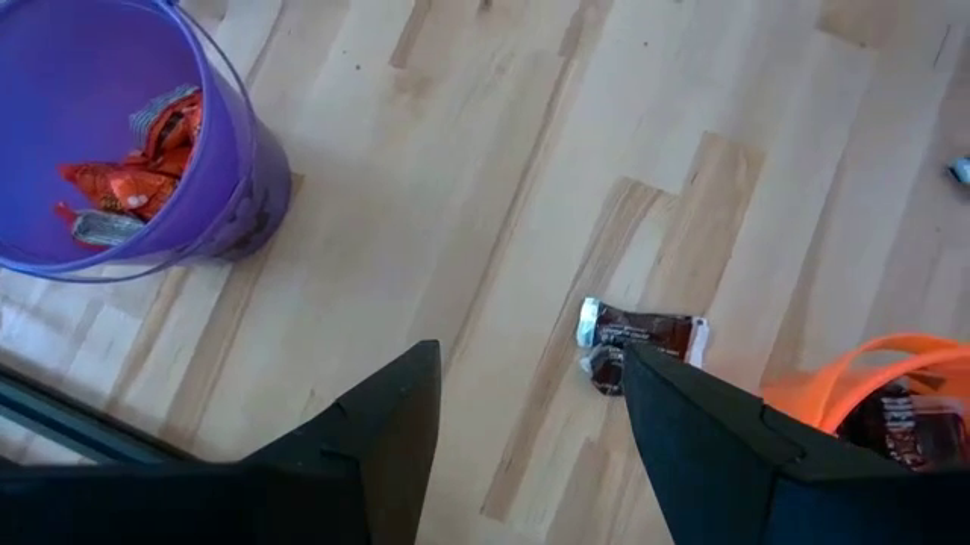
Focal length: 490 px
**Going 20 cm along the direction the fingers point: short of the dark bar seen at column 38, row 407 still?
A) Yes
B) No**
B) No

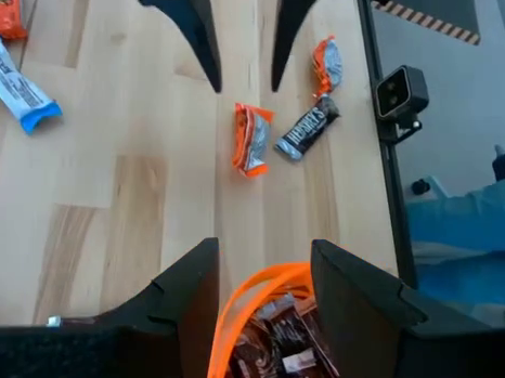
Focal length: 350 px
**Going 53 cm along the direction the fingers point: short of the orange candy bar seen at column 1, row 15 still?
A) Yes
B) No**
B) No

